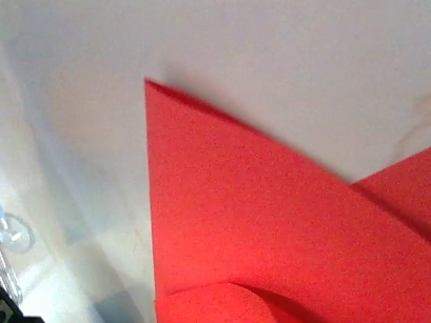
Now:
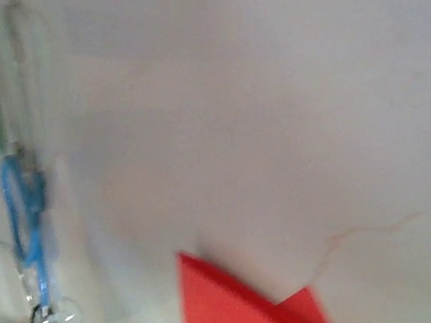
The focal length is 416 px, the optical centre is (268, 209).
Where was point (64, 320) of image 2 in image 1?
[10, 239]
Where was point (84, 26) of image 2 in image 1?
out of view
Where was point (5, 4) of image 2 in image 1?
out of view
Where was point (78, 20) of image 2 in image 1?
out of view
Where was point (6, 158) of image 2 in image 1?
out of view
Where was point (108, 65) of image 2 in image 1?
out of view
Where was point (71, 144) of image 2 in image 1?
out of view
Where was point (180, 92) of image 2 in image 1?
out of view
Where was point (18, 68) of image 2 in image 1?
out of view
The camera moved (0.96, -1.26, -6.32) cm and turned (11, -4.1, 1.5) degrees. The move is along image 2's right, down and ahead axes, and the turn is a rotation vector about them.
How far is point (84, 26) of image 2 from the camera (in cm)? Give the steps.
Same point in image 1: out of view, so can't triangulate
Depth by eye ~ 22.4 cm
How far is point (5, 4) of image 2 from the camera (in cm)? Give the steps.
Same point in image 1: out of view, so can't triangulate
Depth by eye ~ 34.6 cm
